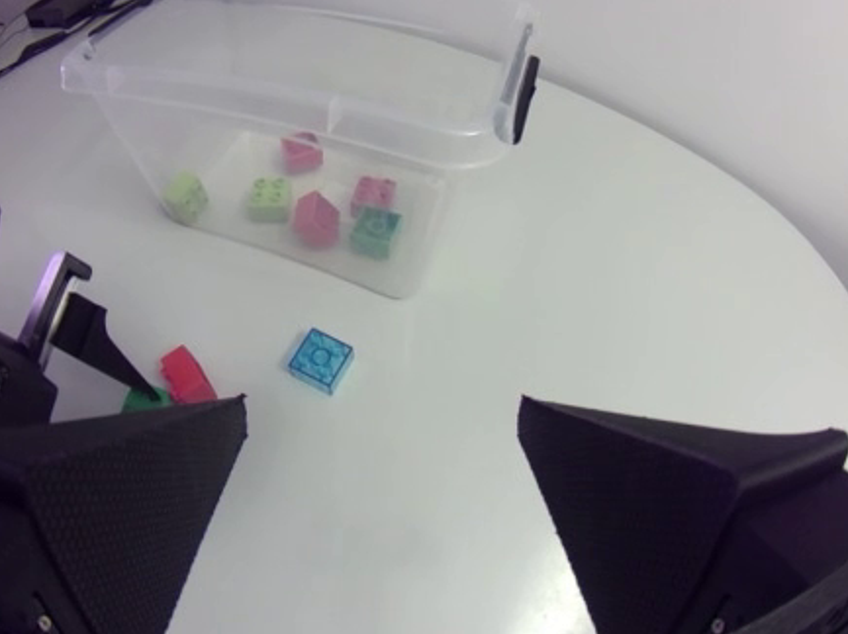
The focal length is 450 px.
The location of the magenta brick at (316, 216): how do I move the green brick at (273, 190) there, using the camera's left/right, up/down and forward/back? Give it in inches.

right 1.0 in, then down 0.6 in, then forward 0.3 in

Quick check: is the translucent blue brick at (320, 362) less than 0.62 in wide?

no

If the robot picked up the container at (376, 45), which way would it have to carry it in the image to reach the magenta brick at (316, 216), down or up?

down

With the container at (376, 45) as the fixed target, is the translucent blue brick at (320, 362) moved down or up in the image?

up

